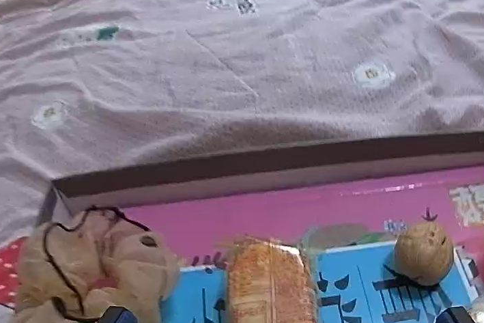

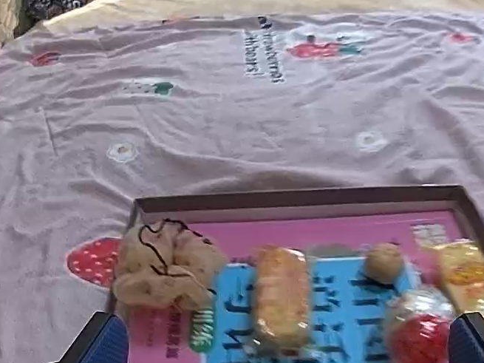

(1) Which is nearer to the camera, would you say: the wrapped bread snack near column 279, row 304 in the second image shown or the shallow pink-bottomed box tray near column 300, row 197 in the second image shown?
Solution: wrapped bread snack
